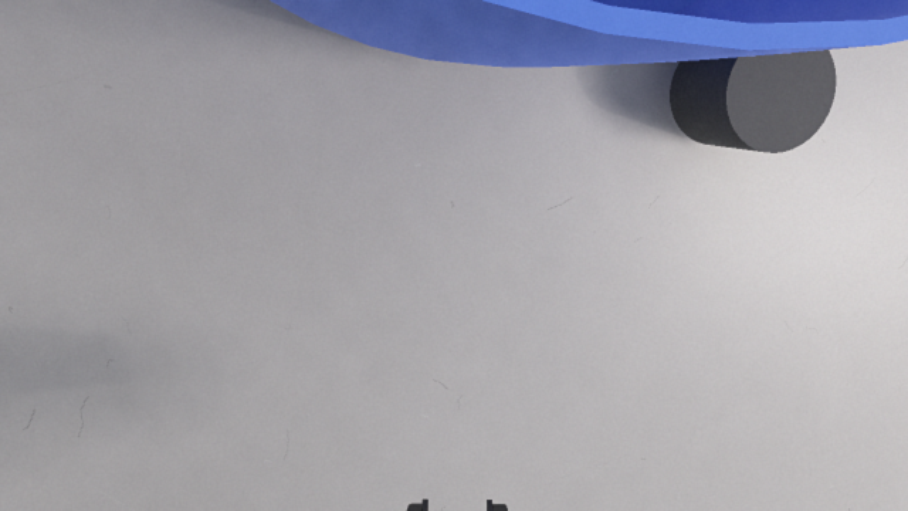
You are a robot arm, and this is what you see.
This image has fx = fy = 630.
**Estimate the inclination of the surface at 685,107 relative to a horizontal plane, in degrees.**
90 degrees

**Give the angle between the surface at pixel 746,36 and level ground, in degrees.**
0 degrees

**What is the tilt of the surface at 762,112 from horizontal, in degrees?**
0 degrees

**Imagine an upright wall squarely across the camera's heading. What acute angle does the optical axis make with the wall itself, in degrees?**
18 degrees

